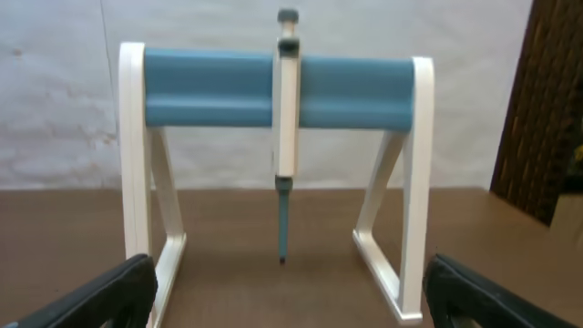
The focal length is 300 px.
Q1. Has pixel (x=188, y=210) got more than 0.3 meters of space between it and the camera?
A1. Yes.

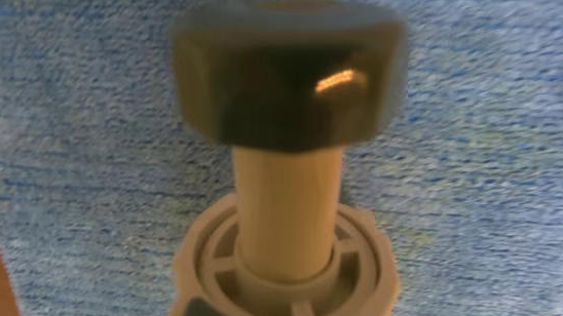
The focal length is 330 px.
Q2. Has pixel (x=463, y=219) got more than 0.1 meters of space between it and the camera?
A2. Yes.

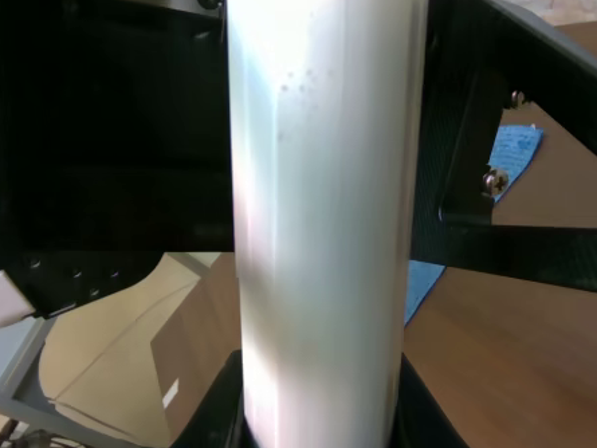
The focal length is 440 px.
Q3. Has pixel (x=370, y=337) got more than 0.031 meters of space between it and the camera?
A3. Yes.

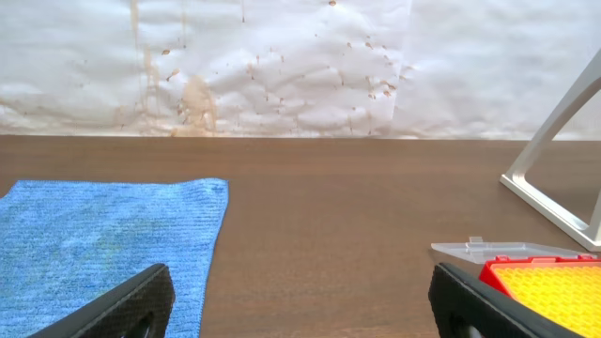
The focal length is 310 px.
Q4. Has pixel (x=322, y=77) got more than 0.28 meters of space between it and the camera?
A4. Yes.

